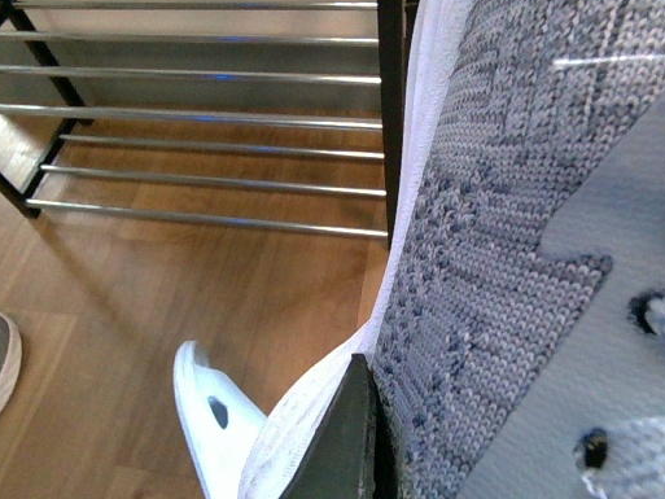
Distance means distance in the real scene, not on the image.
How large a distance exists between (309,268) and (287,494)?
574mm

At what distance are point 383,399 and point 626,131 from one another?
49mm

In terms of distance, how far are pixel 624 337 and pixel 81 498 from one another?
0.621 metres

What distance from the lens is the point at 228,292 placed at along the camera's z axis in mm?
626

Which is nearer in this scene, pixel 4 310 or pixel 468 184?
pixel 468 184

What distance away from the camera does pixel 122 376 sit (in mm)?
613

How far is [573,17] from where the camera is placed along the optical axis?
6.6 cm

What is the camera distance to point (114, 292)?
0.675m

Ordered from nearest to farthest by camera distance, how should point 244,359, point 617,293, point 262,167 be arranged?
point 617,293 → point 244,359 → point 262,167

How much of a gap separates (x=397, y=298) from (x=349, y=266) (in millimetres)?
552

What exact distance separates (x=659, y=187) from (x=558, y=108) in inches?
0.60

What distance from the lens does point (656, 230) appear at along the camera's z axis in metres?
0.060

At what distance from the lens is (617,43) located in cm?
6.2

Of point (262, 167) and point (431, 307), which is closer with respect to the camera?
point (431, 307)

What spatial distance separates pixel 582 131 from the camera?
63 mm

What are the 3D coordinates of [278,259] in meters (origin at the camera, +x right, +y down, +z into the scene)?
(-0.068, 0.013, 0.646)

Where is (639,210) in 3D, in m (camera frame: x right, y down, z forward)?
(0.037, -0.005, 0.061)

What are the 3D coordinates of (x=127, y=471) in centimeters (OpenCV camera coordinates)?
(-22.0, 23.8, 55.1)

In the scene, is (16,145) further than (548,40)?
Yes

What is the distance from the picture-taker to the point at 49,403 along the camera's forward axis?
23.60 inches

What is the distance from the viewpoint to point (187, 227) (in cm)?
69.5

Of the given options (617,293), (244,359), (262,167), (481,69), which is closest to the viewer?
(617,293)

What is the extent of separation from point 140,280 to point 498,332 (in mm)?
671
